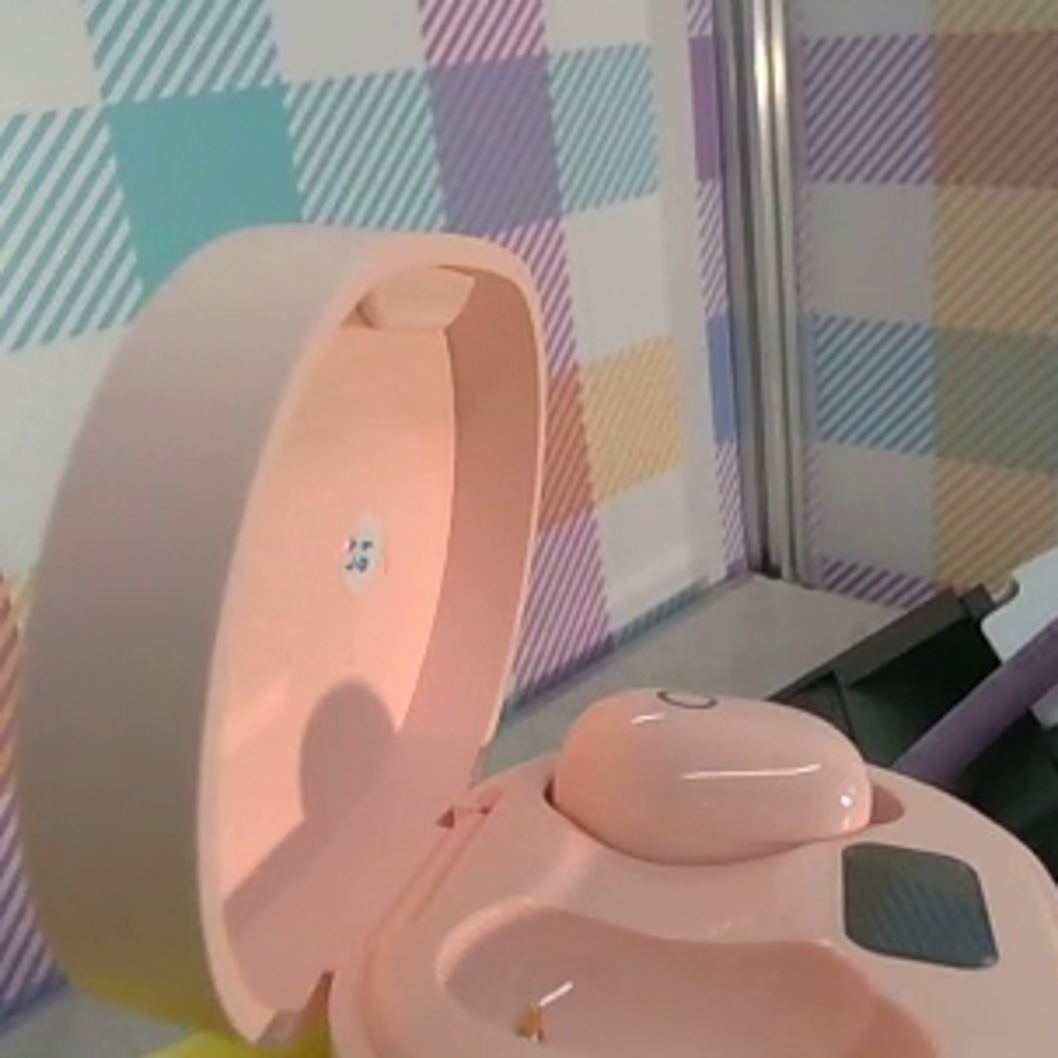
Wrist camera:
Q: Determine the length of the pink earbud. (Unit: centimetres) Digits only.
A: 2.1
